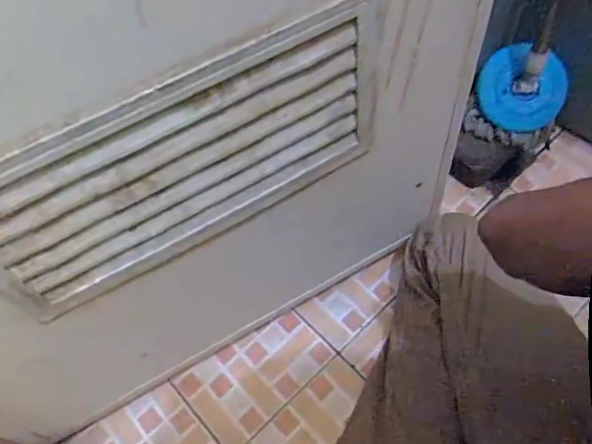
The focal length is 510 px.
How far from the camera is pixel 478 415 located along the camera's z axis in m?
0.618

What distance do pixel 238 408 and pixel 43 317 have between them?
0.340m

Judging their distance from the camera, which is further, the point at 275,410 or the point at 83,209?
the point at 275,410

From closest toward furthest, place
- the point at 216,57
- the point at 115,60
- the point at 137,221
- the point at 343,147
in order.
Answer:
the point at 115,60 < the point at 216,57 < the point at 137,221 < the point at 343,147

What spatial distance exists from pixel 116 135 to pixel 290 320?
1.581 ft

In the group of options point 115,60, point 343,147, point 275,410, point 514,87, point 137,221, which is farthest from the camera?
point 514,87

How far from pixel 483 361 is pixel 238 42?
0.495m

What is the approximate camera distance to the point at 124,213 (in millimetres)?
421

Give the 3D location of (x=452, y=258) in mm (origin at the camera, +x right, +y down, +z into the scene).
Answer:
(206, 49, 681)

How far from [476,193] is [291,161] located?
19.37 inches

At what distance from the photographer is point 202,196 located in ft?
1.491

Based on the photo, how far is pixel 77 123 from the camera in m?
0.330

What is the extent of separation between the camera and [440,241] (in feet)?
2.266

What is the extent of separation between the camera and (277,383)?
28.97 inches

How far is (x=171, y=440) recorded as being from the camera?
706 mm

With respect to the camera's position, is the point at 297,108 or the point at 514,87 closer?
the point at 297,108

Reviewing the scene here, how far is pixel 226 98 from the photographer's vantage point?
1.262ft

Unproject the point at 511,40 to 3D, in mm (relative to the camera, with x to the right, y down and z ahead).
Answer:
(344, -290, 821)

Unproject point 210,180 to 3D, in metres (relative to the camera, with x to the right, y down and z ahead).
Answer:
(-0.073, -0.036, 0.443)

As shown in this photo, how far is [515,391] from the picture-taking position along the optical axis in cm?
61.5

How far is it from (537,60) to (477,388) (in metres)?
0.499

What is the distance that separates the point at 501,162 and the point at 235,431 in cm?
60.0

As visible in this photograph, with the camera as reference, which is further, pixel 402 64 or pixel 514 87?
pixel 514 87
